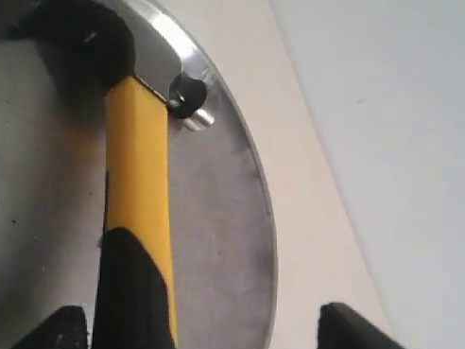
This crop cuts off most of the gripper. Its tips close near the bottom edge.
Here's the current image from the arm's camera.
How far must the end effector travel sideways and vertically to aim directly at the hammer?
Options: left 35 millimetres, down 73 millimetres | left 35 millimetres, up 73 millimetres | right 35 millimetres, down 73 millimetres | right 35 millimetres, up 73 millimetres
left 35 millimetres, up 73 millimetres
how much further does the gripper need to advance to be level with the hammer
Options: 218 millimetres | 89 millimetres | 343 millimetres | 139 millimetres
89 millimetres
